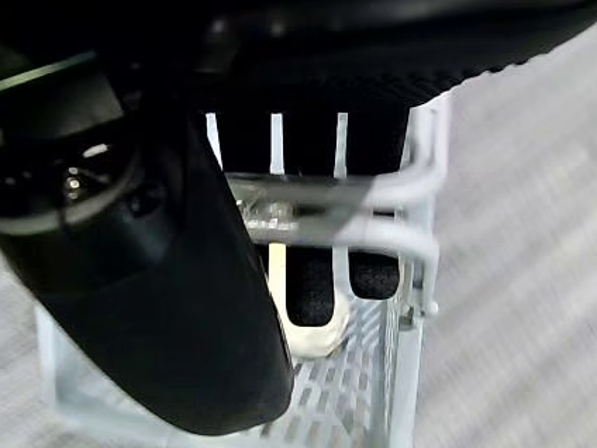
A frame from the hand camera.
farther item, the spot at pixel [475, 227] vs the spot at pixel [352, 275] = spot at pixel [475, 227]
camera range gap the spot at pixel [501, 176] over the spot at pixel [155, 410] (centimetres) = 66
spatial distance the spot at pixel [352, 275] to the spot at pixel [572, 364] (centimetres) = 69
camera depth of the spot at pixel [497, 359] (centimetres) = 64
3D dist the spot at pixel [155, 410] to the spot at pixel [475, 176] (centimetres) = 74
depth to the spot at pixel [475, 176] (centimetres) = 73
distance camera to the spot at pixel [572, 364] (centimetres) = 67
